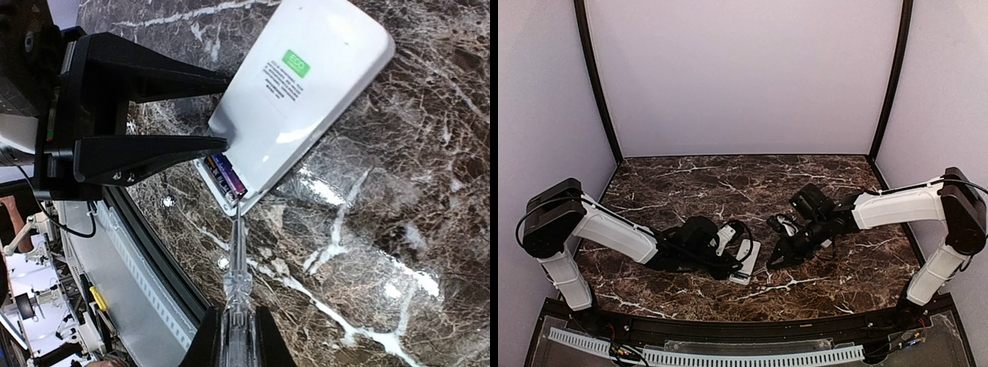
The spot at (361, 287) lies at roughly 123 mm from the camera.
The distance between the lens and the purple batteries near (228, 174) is 153 mm.
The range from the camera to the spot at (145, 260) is 305 mm.
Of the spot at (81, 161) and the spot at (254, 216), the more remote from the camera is the spot at (254, 216).
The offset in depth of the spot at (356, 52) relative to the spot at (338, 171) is -37 mm.
